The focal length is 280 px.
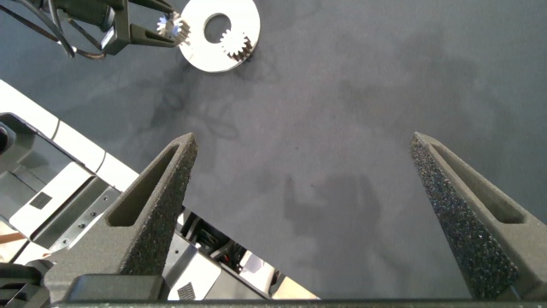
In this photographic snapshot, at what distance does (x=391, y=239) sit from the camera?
371 millimetres

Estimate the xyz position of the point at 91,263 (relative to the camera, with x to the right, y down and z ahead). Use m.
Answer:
(-0.045, 0.026, 0.067)

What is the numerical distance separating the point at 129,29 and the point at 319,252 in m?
0.38

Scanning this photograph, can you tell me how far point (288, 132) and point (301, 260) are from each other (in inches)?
7.28

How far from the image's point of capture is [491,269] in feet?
0.25

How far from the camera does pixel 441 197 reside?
100mm

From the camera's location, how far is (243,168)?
1.377 feet

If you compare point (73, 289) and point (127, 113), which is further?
point (127, 113)

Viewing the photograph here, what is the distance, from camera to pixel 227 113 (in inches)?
16.87

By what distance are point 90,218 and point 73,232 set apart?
35mm

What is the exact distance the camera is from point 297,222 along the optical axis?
15.69 inches

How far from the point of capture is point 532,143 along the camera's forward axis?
0.34 metres

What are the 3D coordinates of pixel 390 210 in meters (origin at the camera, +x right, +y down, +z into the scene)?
(0.152, 0.076, 0.372)

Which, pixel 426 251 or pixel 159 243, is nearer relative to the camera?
pixel 159 243

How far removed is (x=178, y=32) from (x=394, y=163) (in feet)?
1.15

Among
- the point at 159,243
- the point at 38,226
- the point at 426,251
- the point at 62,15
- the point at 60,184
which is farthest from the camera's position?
the point at 60,184

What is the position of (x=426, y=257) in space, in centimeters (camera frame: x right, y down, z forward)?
(19.5, 13.5, 36.0)

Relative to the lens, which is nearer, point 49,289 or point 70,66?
point 49,289

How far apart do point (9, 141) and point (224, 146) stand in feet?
1.34

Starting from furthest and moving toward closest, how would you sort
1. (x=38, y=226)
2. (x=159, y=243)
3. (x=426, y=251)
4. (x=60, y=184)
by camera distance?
1. (x=60, y=184)
2. (x=38, y=226)
3. (x=426, y=251)
4. (x=159, y=243)

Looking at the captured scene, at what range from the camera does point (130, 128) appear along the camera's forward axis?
0.47m

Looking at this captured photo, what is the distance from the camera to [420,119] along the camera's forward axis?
36.9 centimetres

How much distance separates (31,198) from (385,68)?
0.62 metres
